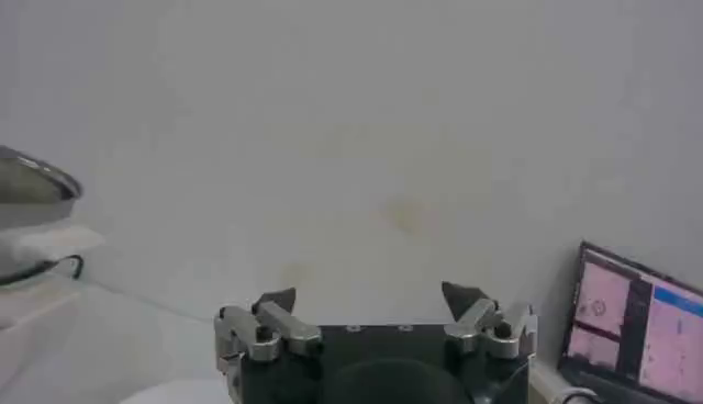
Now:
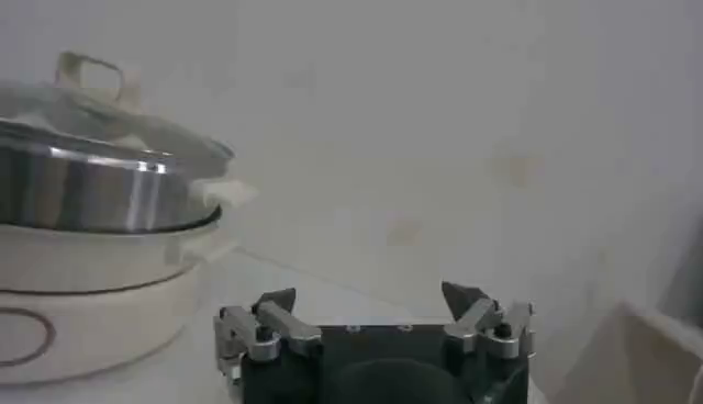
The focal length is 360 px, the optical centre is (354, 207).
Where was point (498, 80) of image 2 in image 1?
[389, 131]
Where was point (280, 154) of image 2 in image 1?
[165, 186]
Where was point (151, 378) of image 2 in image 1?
out of view
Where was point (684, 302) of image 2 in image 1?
[545, 343]
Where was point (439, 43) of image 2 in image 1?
[335, 90]
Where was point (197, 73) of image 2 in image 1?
[73, 90]
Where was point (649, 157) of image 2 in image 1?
[519, 212]
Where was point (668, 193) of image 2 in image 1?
[533, 245]
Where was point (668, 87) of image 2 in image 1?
[533, 152]
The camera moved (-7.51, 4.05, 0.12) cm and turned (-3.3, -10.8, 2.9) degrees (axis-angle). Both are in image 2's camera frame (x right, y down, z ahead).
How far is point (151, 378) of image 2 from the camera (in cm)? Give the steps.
In image 1: out of view, so can't triangulate
Depth by eye ≈ 35.3 cm
